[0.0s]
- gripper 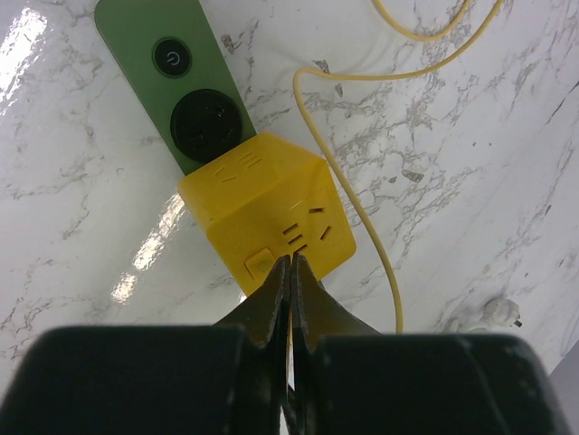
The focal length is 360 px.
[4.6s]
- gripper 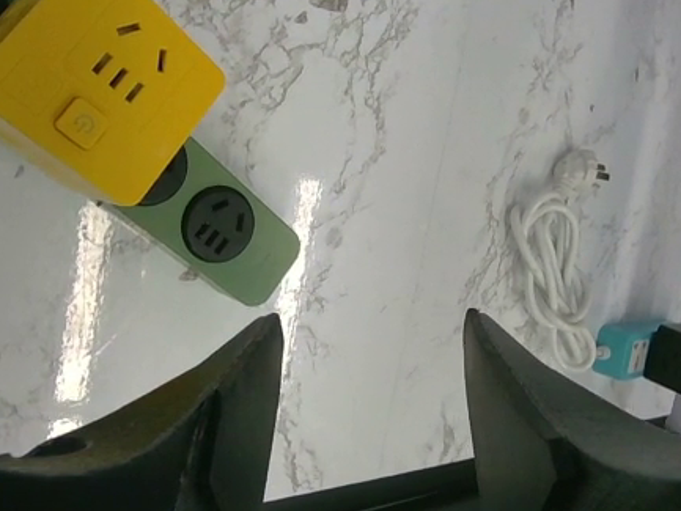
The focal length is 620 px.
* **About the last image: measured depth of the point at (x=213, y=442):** 0.09 meters
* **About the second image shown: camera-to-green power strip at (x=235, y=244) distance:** 0.30 meters
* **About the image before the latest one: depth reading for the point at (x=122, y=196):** 0.20 meters
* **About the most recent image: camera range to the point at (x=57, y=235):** 0.28 meters
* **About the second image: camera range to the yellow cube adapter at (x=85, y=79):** 0.19 meters
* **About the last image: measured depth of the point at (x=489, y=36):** 0.43 meters
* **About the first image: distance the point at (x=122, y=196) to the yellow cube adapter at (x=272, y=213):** 0.11 meters
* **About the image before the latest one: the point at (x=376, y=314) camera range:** 0.36 meters
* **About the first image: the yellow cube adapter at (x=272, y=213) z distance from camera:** 0.15 meters
